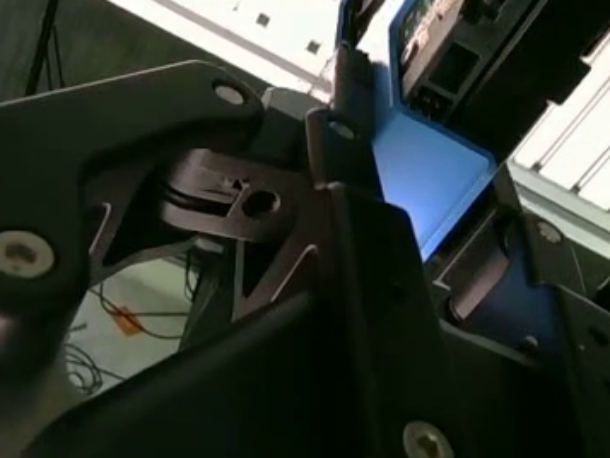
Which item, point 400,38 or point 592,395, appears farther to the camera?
point 400,38

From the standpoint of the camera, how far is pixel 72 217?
7.7 cm

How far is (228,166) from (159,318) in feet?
4.96

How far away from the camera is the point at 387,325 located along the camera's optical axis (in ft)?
0.26

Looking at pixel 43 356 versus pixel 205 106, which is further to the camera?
pixel 205 106

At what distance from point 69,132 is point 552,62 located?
83 millimetres

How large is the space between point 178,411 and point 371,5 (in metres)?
0.17

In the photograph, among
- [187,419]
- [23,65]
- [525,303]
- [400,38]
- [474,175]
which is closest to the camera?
[187,419]

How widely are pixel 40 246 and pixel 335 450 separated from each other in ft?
0.12

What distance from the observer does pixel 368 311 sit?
0.260ft

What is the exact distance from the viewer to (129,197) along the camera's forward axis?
98mm

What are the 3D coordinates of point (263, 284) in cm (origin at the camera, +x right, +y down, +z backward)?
(-0.6, 0.8, -10.6)

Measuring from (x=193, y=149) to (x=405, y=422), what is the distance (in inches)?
2.05

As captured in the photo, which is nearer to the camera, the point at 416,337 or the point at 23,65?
the point at 416,337

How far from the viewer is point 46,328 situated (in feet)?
0.23

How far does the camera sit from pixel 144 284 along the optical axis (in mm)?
1519

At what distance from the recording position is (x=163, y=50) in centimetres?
130.8

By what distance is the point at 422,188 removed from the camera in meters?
0.13

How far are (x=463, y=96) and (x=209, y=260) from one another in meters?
1.27

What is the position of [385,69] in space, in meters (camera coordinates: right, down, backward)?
(0.017, -0.034, -0.140)

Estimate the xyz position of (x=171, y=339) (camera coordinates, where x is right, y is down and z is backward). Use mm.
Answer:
(-301, 249, -1602)

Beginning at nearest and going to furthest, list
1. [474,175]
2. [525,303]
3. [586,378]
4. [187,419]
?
1. [187,419]
2. [586,378]
3. [525,303]
4. [474,175]

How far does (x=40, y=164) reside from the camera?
81 mm
